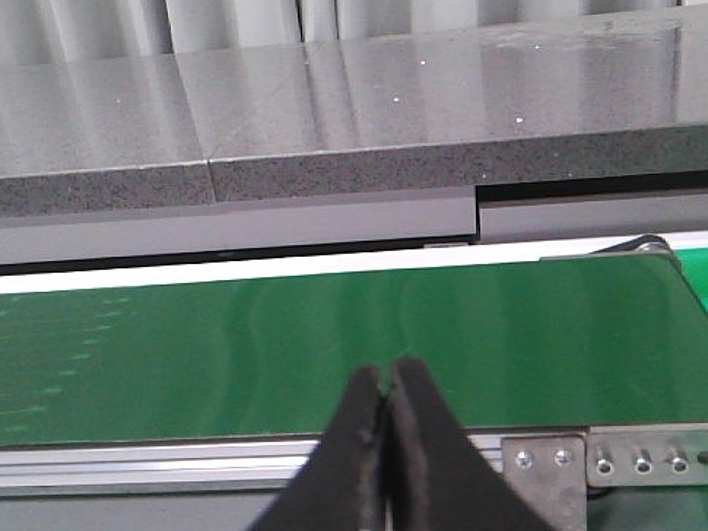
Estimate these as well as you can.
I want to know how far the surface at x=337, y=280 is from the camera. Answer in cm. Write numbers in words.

forty-three centimetres

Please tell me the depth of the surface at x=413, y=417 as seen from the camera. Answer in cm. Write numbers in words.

nine centimetres

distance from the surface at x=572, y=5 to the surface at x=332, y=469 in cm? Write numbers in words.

one hundred fifteen centimetres

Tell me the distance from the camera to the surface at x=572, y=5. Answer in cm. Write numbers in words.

one hundred ten centimetres

